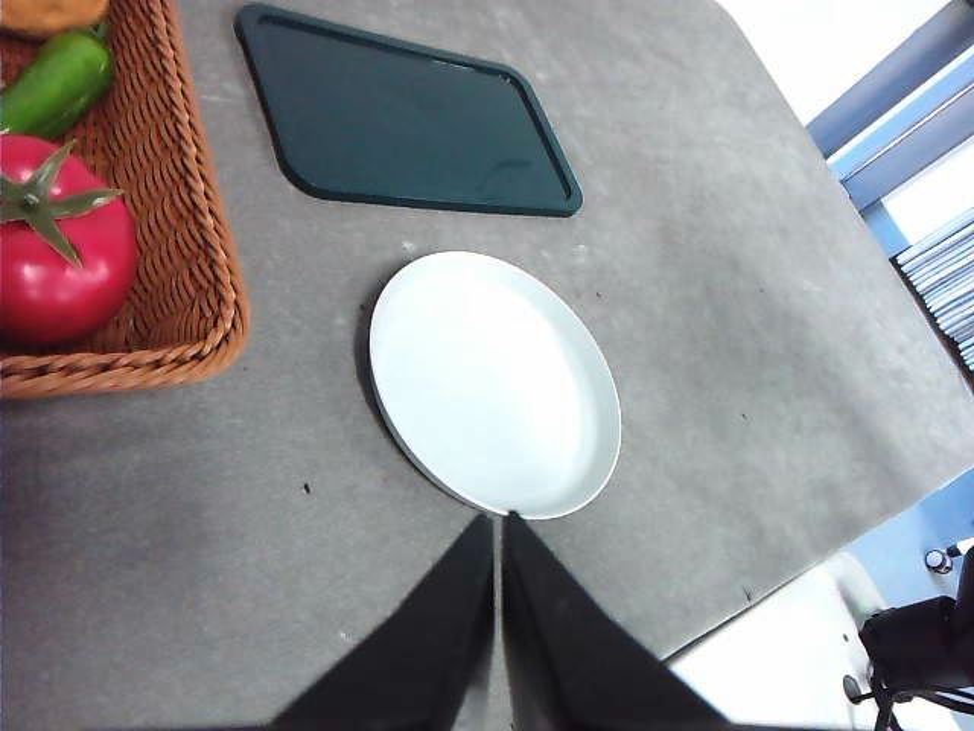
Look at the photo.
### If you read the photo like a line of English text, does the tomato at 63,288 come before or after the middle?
before

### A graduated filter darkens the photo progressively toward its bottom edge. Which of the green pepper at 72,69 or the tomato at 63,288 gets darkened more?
the tomato

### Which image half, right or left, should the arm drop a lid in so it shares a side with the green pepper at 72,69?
left

